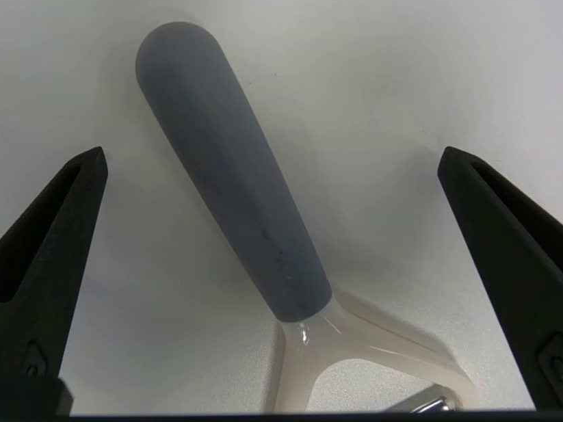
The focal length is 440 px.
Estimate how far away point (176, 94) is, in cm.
11.5
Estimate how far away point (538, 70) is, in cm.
13.6
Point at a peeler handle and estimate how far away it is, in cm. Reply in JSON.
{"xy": [185, 75], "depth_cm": 11.4}
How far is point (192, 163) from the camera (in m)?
0.120
